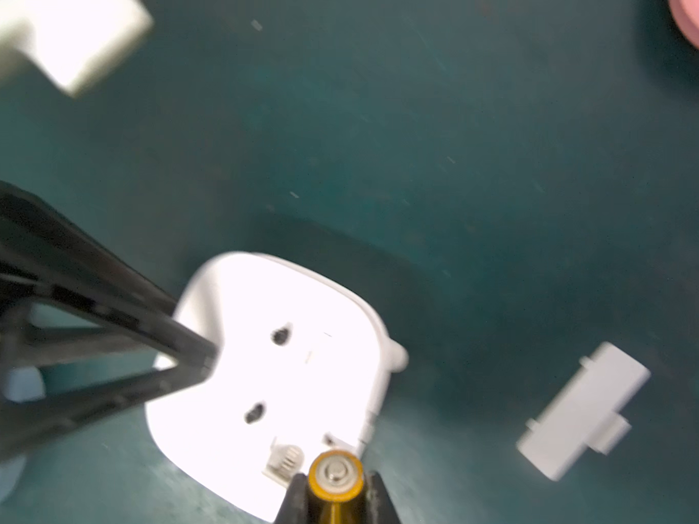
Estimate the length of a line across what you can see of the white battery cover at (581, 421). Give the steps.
Actual size ≈ 6.0 cm
Edges: (540, 471), (634, 359)
Apparent size = √((634 − 540)² + (471 − 359)²) = 146 px
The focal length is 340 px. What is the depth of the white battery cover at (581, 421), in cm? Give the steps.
Depth = focal length × actual size ÷ apparent size = 340 × 6.0 ÷ 146 = 14.0 cm
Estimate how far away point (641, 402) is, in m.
0.148
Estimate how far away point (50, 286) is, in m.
0.091
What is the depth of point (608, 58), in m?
0.162
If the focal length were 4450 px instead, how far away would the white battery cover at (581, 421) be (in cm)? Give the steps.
Depth = focal length × actual size ÷ apparent size = 4450 × 6.0 ÷ 146 = 182.9 cm
